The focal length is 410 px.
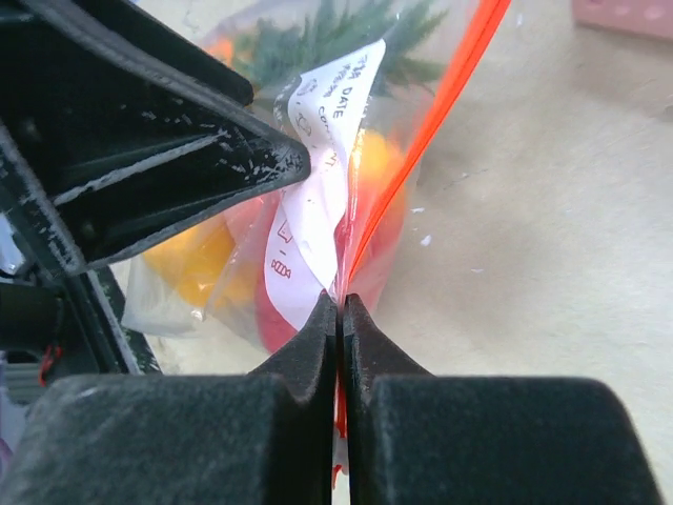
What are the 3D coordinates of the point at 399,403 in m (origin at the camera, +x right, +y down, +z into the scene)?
(0.004, 0.012, 0.033)

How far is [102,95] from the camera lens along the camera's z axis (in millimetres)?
106

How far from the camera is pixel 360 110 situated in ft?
0.466

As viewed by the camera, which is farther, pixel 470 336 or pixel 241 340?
pixel 241 340

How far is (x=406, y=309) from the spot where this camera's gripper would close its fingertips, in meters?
0.121

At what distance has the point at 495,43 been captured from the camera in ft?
0.890

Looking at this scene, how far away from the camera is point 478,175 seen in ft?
0.848

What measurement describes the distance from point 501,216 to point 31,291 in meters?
0.421

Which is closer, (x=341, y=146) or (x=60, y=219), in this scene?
(x=60, y=219)

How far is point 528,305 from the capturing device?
23.0 cm

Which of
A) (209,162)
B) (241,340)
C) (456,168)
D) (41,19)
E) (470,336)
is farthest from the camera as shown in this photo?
(241,340)

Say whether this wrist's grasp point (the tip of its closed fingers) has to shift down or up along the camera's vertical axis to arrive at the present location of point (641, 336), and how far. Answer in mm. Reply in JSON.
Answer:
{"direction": "down", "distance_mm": 23}

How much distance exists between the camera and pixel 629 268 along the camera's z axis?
212 millimetres

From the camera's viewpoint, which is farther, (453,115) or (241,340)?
(241,340)

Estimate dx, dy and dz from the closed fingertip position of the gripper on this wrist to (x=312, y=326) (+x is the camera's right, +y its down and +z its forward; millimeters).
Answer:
(-7, 2, -41)

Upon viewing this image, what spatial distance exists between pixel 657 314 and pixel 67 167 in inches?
10.01

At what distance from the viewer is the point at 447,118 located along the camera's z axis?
0.906 ft

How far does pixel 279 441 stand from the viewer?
0.118 feet

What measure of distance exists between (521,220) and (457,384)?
0.231 m

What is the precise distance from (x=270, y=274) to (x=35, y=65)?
0.299 feet

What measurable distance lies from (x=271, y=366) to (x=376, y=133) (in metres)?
0.092

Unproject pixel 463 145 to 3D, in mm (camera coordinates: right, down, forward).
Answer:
(78, -73, 267)

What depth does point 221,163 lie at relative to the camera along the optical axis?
13.1 cm

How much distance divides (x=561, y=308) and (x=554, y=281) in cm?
1.5

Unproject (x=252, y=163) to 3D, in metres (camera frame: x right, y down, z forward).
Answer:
(-0.030, -0.031, 0.135)

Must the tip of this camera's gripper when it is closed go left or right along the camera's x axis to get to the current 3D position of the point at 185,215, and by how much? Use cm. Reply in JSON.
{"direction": "left", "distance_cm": 4.9}

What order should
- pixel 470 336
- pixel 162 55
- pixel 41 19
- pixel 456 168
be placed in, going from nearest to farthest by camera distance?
pixel 41 19 → pixel 162 55 → pixel 470 336 → pixel 456 168
